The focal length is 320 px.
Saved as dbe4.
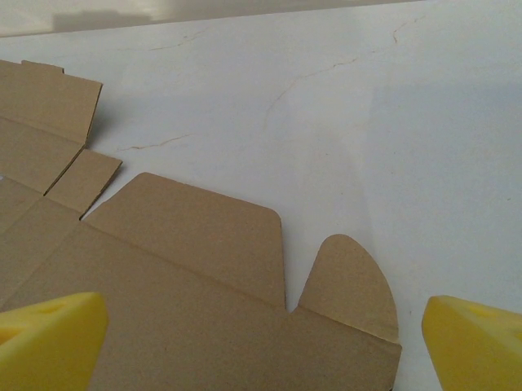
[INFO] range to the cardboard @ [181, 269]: 18 centimetres
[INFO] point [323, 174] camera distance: 21 centimetres
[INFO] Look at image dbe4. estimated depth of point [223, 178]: 22 centimetres
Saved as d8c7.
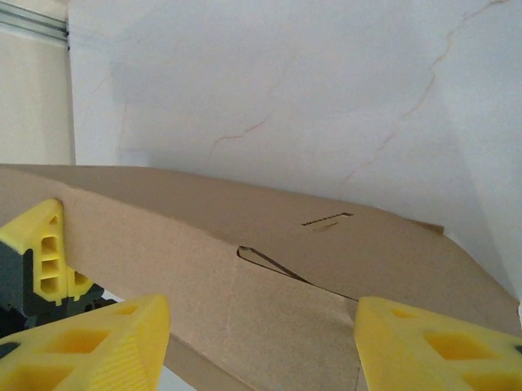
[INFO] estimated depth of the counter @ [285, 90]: 29 centimetres
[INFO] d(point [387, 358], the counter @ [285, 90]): 26 centimetres
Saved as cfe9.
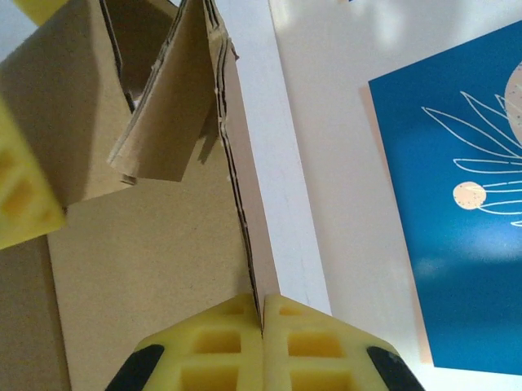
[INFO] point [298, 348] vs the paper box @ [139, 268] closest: point [298, 348]
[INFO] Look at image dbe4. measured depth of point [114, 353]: 16 centimetres
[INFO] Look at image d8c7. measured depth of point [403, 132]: 23 centimetres
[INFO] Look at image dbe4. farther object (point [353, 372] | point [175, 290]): point [175, 290]
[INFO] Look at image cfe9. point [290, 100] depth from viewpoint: 53 centimetres
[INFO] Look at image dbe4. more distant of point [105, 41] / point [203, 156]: point [105, 41]
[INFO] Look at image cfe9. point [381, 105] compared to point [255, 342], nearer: point [255, 342]
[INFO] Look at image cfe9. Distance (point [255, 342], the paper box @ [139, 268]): 12 centimetres
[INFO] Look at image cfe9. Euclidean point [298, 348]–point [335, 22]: 52 centimetres
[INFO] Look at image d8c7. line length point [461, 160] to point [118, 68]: 48 centimetres
